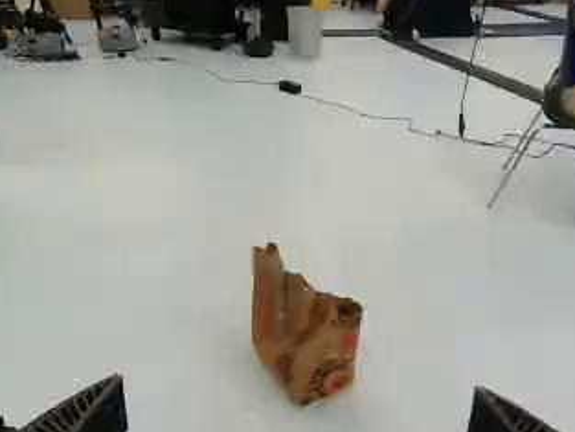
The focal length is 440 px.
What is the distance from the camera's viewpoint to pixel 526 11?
22.664 feet

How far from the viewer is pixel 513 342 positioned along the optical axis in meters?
1.329

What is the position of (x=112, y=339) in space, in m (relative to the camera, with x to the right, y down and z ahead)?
(-0.542, 0.382, 1.324)

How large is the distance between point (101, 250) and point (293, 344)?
0.978 m

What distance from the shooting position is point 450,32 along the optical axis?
5.514 meters

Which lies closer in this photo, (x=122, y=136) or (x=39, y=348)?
(x=39, y=348)

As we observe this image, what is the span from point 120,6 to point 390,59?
2.987 m

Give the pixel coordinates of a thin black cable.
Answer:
[390,118]

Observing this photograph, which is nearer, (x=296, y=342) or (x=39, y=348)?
(x=296, y=342)

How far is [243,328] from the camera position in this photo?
1.374 m

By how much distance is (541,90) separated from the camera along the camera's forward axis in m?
3.721

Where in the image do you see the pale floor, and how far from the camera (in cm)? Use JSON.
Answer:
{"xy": [151, 184], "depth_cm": 223.4}

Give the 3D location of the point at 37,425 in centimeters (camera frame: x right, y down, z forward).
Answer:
(-8.2, 6.8, 13.5)

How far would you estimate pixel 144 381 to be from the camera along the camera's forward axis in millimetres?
1182

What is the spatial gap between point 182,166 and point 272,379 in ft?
4.919

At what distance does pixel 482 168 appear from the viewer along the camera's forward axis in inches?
96.38

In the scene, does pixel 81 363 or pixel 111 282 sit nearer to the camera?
pixel 81 363

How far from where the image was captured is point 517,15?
261.68 inches

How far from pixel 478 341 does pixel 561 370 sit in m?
0.243
